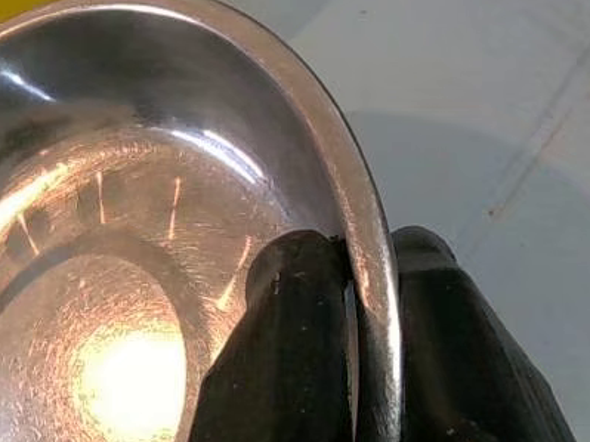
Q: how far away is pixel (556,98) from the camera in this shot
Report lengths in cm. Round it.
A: 14 cm
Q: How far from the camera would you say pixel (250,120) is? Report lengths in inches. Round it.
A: 5 in
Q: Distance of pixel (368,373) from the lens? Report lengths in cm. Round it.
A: 7 cm
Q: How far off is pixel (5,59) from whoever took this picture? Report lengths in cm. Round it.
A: 15 cm
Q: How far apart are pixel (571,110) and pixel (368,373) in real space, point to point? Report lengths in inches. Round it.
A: 4 in
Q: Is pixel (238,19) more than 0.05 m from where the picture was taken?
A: yes
